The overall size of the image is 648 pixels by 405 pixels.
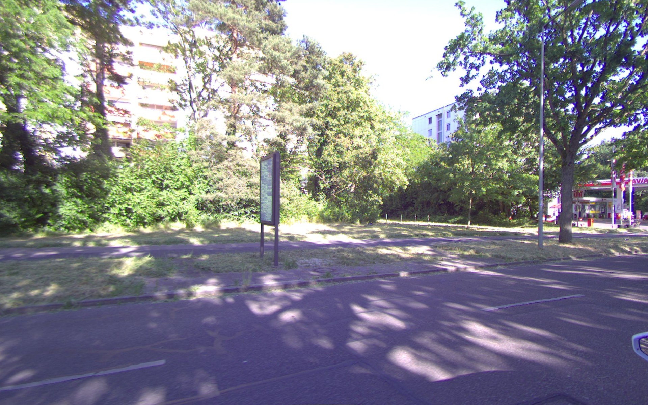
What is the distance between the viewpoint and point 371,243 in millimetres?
14082

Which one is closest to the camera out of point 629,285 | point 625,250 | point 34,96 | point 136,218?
point 629,285

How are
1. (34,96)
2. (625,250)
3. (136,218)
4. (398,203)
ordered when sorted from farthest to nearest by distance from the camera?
(398,203)
(136,218)
(625,250)
(34,96)

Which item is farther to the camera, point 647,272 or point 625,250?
point 625,250

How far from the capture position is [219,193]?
18.2m

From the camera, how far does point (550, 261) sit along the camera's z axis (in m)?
10.9

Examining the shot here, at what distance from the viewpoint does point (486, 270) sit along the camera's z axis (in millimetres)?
9340

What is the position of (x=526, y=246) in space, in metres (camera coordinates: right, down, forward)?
(7.66, 1.51, 12.72)

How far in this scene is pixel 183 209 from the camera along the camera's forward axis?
19.1 m

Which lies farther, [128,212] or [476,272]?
[128,212]

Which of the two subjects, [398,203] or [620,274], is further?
[398,203]

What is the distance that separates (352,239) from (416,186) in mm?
35676

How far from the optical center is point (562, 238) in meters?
14.6

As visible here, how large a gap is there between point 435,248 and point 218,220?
12743 mm

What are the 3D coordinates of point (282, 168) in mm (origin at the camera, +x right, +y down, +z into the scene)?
(-3893, -3106, 29501)

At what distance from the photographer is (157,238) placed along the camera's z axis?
1300 cm

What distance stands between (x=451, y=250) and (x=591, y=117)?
333 inches

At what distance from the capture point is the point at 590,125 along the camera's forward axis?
14.9m

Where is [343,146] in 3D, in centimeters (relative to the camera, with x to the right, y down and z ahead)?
(151, -492, 2917)

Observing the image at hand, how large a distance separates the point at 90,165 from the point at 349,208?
1854cm

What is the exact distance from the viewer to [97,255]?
9207 mm

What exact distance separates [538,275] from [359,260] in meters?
4.60

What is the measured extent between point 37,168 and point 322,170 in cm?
1967
